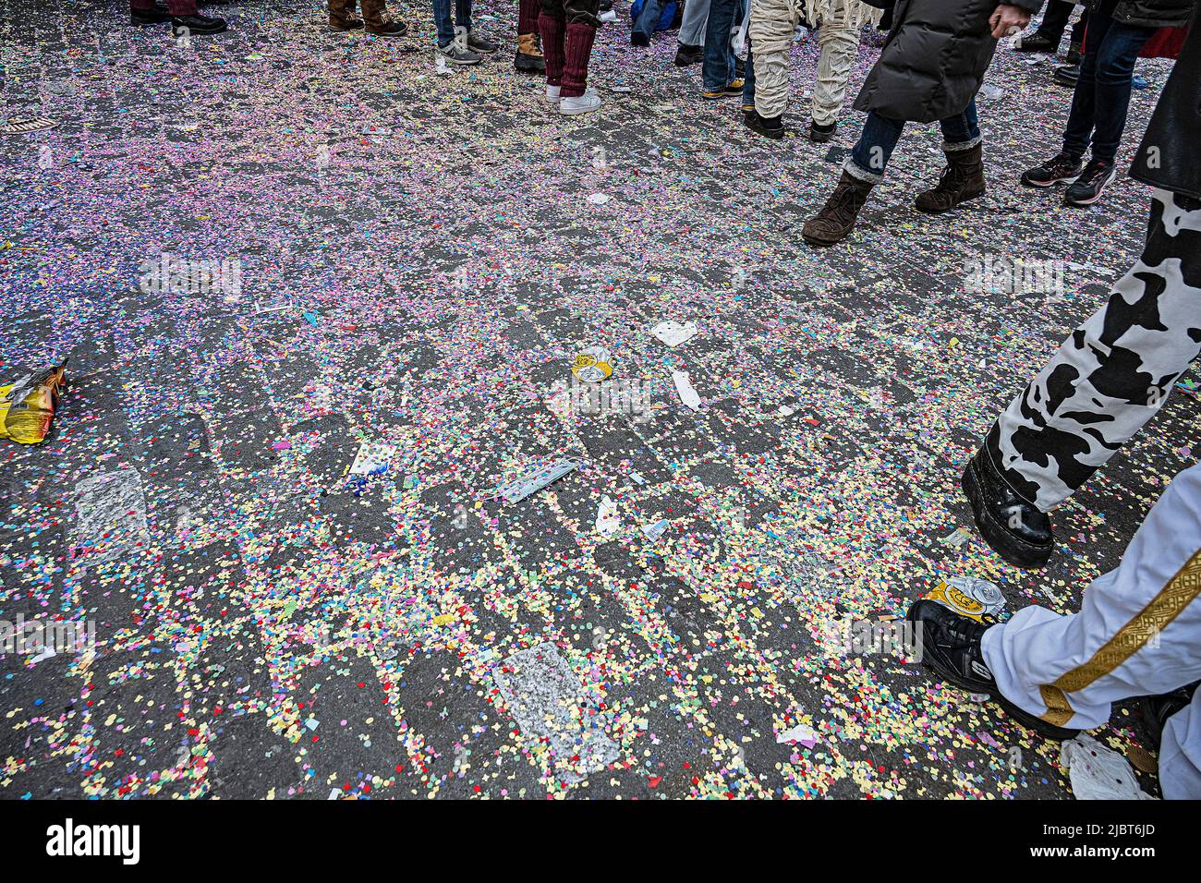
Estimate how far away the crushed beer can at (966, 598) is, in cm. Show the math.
Opposite edges: (936, 584), (1004, 608)
Physical span ≈ 18.2 cm
Span in pixels = √((1004 − 936)² + (608 − 584)²) = 72 px
Focal length ≈ 630 px
Depth = focal length × physical span ÷ span in pixels = 630 × 18.2 ÷ 72 = 159.2 cm
